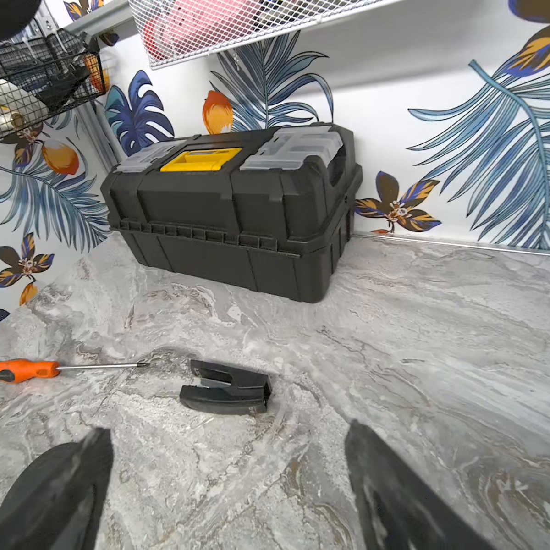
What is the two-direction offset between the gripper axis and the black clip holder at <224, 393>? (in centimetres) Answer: 1.1 cm left, 18.1 cm down
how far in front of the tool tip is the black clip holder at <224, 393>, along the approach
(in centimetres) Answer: 18.7 cm
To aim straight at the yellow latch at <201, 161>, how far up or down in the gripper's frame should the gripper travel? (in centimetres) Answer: 1.5 cm up
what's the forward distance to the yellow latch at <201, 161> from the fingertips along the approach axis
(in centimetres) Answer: 42.9 cm
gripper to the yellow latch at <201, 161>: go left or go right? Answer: left
